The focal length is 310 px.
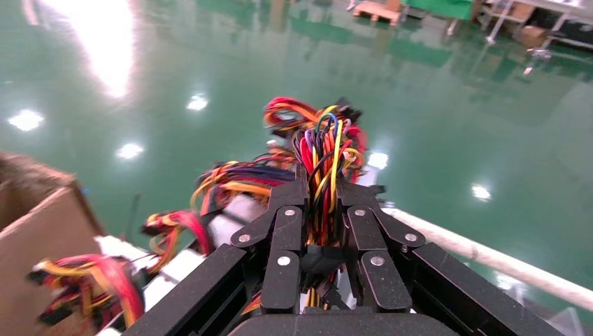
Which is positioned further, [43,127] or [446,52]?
[446,52]

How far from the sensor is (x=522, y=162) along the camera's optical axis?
2.512 metres

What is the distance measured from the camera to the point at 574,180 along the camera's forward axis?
2.451 meters

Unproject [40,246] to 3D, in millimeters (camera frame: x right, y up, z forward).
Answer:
(-277, -80, 324)

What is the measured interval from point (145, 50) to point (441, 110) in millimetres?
2869

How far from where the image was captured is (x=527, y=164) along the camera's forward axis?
2.505 m

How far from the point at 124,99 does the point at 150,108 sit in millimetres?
216

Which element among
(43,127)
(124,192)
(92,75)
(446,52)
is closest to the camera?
(124,192)

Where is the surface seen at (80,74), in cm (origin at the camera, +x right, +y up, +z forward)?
(-165.4, 73.4, 228.5)

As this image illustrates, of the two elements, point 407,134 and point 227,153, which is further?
point 407,134

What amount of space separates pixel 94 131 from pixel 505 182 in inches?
111.08

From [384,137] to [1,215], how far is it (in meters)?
2.308

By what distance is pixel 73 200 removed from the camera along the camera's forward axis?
356 mm

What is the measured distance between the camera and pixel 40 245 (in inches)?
12.71

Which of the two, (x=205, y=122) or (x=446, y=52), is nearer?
(x=205, y=122)

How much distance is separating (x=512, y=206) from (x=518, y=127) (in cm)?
139.6

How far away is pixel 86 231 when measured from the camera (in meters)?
0.383

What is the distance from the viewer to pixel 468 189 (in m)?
2.101

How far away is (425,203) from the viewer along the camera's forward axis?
1910 mm

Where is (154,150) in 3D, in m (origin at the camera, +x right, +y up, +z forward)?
(-0.862, 0.124, 1.815)

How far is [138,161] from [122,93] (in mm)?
795

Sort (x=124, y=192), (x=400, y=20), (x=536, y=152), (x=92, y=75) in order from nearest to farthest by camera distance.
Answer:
1. (x=124, y=192)
2. (x=92, y=75)
3. (x=536, y=152)
4. (x=400, y=20)

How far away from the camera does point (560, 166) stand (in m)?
2.580
